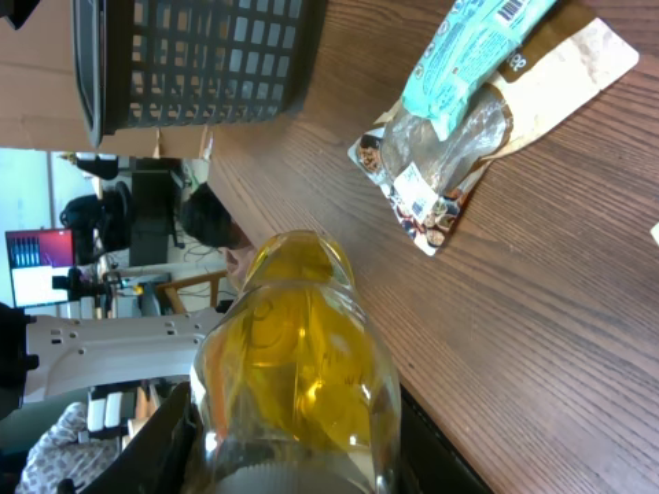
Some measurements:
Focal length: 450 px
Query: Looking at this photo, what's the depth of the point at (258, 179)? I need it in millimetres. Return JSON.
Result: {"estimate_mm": 782}
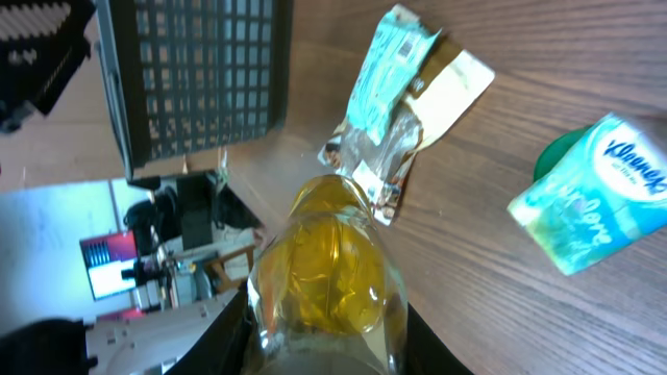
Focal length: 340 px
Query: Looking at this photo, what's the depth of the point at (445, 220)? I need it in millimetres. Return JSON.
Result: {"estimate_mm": 382}
